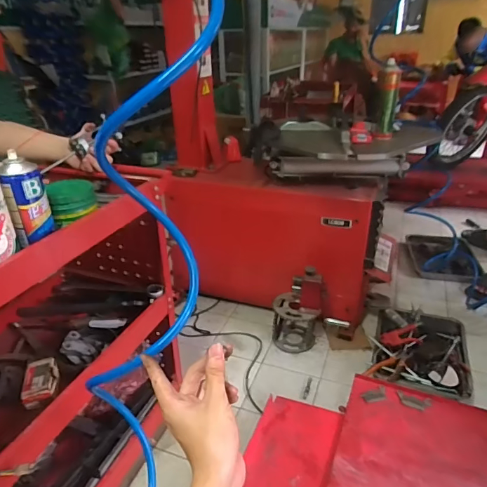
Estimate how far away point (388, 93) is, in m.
1.139
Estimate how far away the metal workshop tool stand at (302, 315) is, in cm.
142.8
